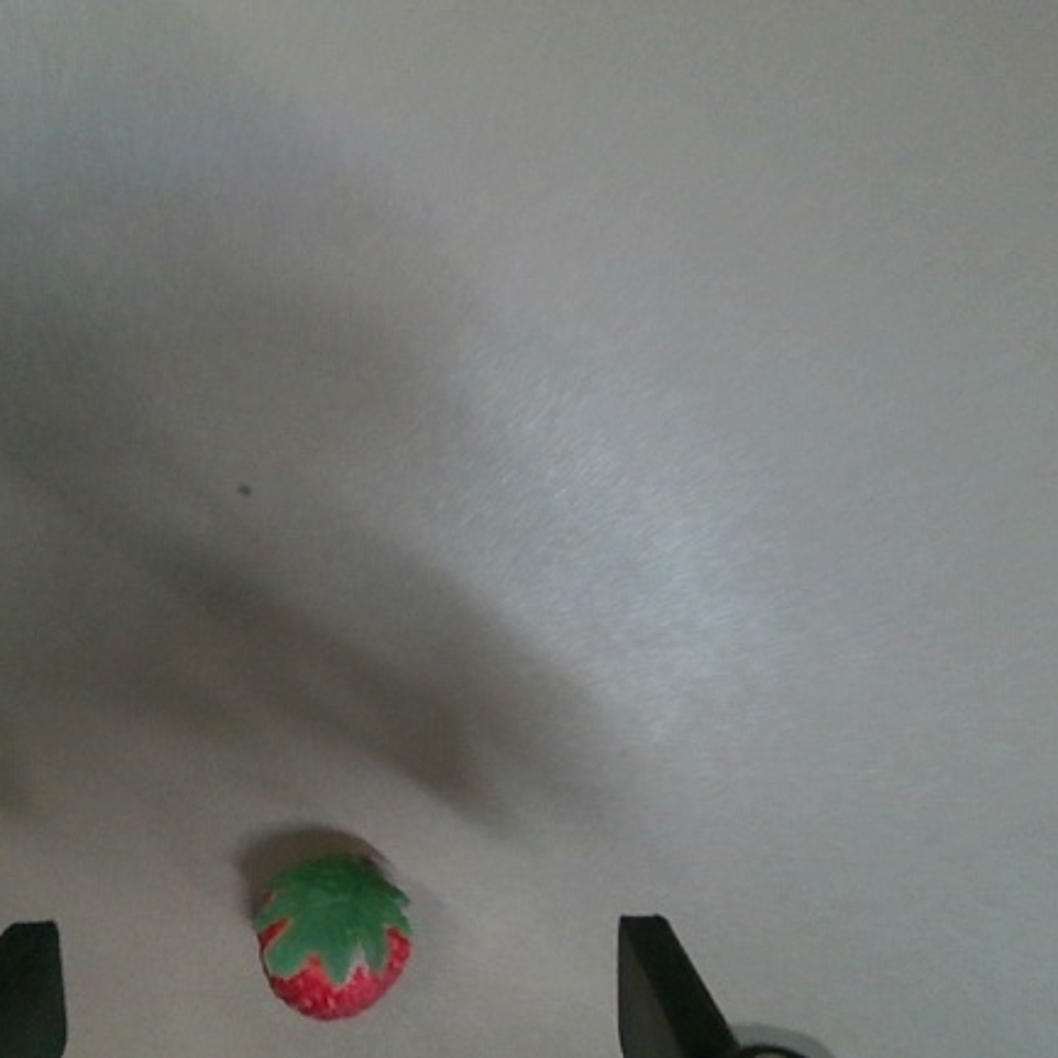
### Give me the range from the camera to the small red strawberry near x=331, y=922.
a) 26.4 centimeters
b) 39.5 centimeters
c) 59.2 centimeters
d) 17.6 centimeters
d)

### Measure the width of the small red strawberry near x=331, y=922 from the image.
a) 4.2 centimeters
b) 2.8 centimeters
b)

